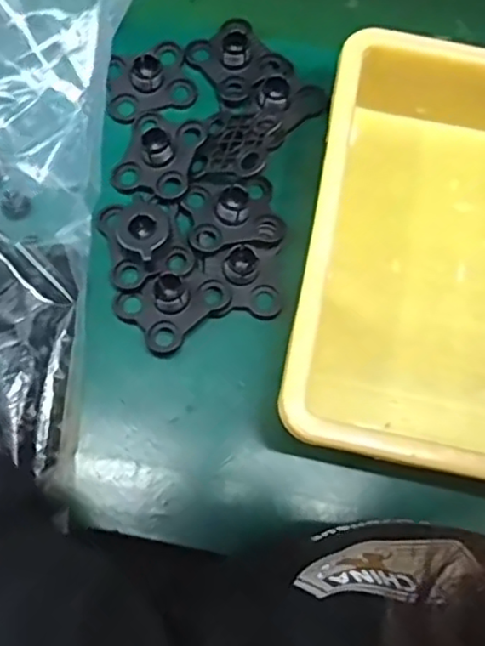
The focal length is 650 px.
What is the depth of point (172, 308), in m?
0.386
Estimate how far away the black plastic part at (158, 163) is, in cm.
42.0
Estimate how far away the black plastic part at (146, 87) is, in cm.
44.1
